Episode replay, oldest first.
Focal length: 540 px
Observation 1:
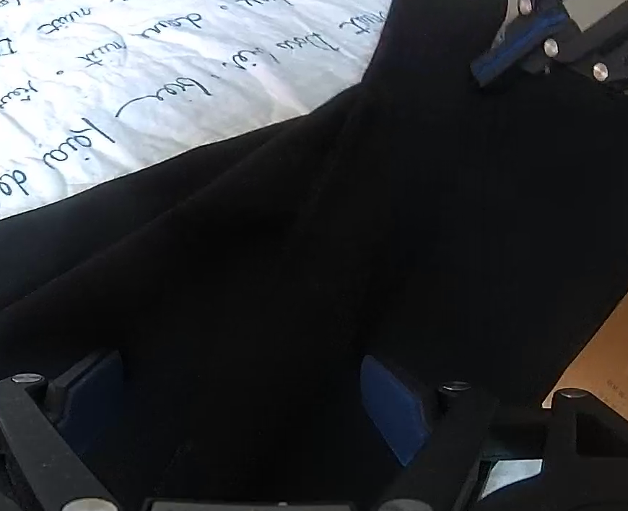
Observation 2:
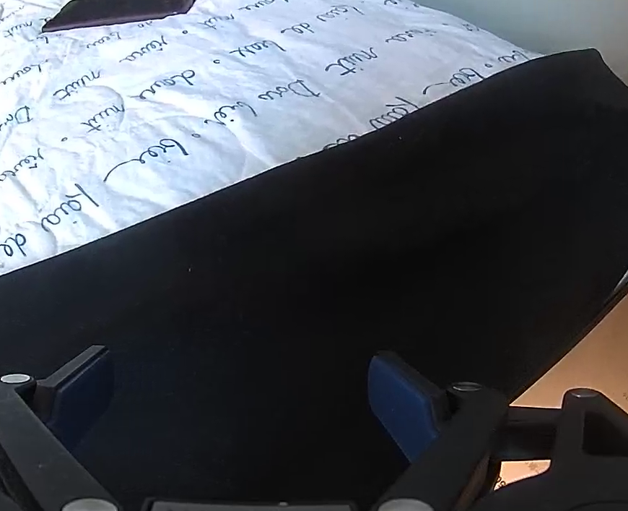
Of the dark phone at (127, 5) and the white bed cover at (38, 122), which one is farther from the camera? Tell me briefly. That's the dark phone.
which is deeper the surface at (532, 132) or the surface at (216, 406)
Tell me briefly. The surface at (532, 132), by depth.
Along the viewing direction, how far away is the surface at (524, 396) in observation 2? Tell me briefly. 19.2 cm from the camera.
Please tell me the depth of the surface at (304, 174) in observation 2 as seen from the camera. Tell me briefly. 26.3 cm from the camera.
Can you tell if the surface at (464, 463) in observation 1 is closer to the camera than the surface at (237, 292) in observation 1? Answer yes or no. yes
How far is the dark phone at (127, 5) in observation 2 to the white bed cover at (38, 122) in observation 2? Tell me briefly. 20.1 cm
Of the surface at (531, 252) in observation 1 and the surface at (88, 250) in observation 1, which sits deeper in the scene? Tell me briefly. The surface at (531, 252) in observation 1, it's more distant.
